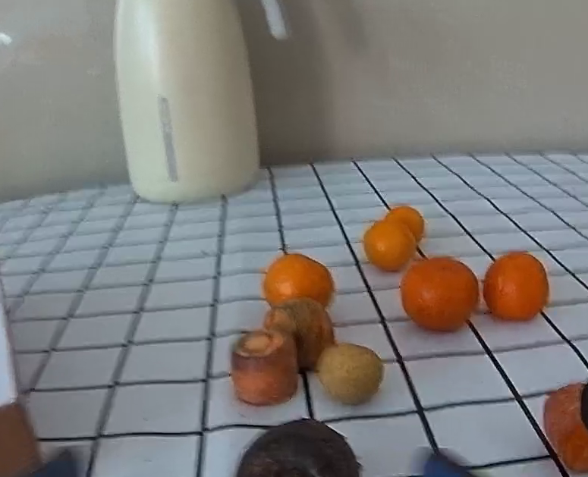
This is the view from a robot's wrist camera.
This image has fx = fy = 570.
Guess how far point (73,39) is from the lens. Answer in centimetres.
60.9 centimetres
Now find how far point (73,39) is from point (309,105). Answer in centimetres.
29.0 centimetres
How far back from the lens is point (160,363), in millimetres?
284 millimetres
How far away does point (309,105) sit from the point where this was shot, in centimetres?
65.5 centimetres
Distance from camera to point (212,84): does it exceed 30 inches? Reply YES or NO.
NO
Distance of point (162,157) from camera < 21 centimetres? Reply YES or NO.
NO
